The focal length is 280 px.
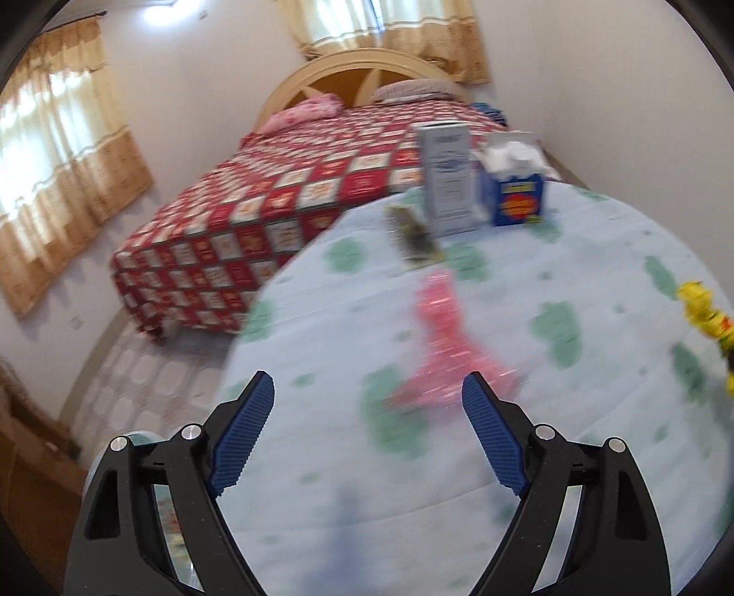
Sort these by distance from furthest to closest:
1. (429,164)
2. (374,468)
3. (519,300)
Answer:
(429,164) > (519,300) > (374,468)

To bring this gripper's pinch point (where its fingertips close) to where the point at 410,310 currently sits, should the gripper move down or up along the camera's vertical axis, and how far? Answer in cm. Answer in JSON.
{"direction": "up", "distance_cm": 2.7}

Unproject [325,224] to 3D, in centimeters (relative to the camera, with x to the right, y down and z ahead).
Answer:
(-8.7, -15.9, 56.7)

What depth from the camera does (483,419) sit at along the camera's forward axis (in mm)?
92

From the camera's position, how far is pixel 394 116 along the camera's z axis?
3.917 feet

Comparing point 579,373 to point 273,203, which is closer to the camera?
point 579,373

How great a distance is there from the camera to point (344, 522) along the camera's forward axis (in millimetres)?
129

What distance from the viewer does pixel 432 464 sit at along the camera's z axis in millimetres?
151

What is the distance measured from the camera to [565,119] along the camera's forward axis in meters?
1.35

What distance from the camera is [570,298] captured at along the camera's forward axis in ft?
0.70

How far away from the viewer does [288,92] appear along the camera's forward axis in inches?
76.30

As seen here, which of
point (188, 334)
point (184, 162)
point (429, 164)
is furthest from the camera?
point (184, 162)

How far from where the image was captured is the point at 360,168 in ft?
1.84

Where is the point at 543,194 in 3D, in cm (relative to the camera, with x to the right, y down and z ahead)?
(21.4, -13.1, 28.0)

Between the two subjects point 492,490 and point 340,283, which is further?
point 340,283

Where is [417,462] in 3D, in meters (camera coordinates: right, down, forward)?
(0.031, 0.100, 0.154)

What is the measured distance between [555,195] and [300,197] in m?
0.48

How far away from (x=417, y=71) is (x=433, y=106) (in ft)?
2.72

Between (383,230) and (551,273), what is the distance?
202 mm

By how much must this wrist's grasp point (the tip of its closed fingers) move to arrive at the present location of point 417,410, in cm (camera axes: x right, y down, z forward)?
(3.4, 3.9, 5.1)

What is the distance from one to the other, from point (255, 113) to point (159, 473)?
2954mm

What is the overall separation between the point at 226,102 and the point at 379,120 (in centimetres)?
201.6

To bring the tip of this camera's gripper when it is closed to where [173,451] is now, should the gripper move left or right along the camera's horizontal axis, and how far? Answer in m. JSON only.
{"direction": "left", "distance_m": 0.054}

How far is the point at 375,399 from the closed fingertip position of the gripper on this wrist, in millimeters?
71

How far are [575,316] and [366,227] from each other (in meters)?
0.26

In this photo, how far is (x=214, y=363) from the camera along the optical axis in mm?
1094

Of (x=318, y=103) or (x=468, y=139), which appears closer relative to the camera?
(x=468, y=139)
